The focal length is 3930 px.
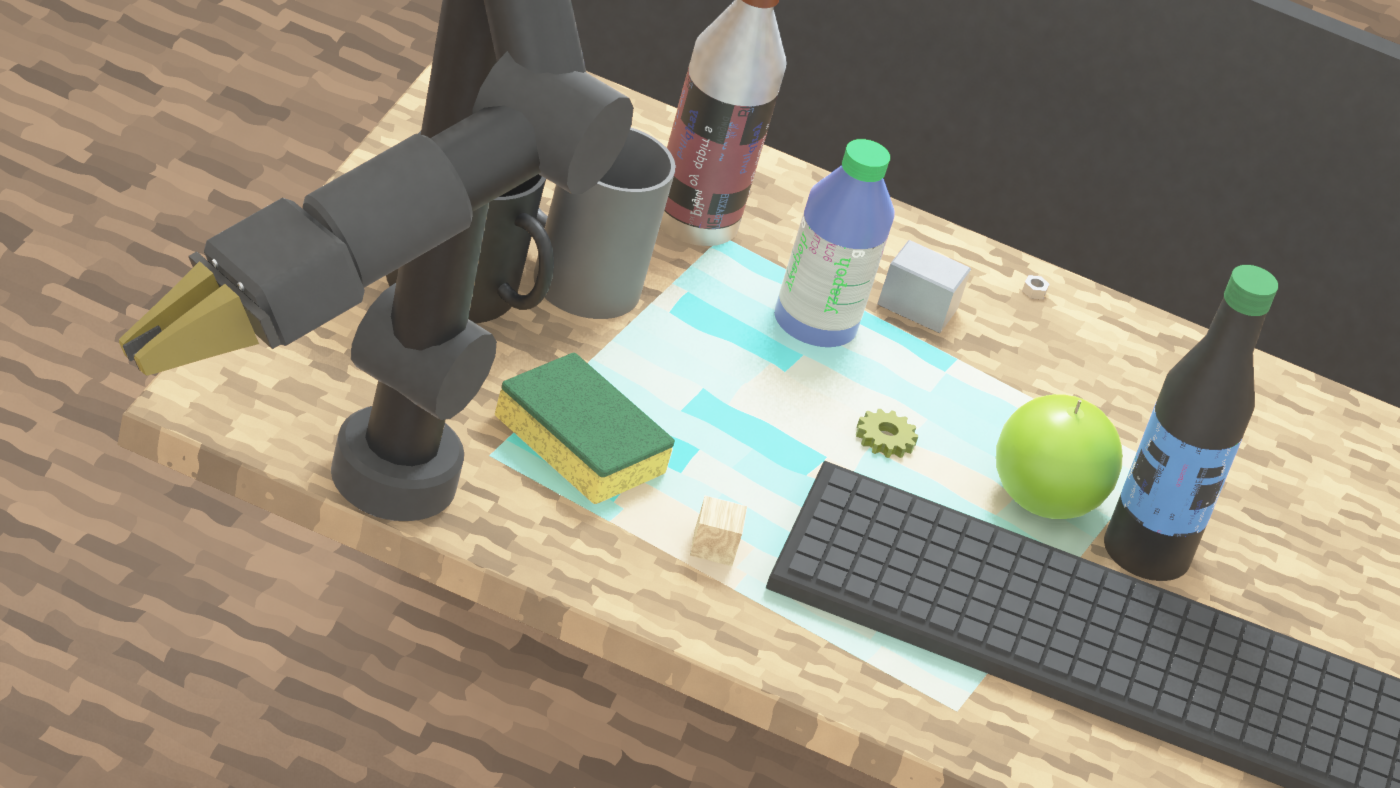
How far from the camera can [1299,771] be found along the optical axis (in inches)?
96.40

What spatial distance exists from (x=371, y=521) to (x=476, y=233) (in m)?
0.225

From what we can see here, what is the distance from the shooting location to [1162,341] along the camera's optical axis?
279.0cm

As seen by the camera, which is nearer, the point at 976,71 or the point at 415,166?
the point at 415,166

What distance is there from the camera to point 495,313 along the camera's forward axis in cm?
263.4

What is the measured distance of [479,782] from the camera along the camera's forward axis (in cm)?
327.9

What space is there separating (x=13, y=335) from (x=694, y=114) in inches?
43.04

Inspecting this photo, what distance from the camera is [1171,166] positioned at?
2990 mm

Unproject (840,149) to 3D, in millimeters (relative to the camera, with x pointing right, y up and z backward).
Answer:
(110, 192, -3089)

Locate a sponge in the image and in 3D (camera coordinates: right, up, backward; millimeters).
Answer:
(584, 427), at (-74, -21, -2524)

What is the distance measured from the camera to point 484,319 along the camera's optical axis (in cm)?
263.1

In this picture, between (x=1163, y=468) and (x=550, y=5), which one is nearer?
(x=550, y=5)

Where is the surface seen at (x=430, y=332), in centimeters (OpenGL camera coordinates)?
(-16.3, 3.7, -237.8)

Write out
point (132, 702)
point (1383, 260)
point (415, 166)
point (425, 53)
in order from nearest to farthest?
point (415, 166) < point (1383, 260) < point (132, 702) < point (425, 53)

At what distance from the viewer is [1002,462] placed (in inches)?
101.64

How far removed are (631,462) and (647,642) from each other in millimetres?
138

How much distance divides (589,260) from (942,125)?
0.502 meters

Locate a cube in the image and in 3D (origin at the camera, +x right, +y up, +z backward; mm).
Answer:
(718, 530), at (12, -86, -2482)

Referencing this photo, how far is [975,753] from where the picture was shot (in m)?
2.416
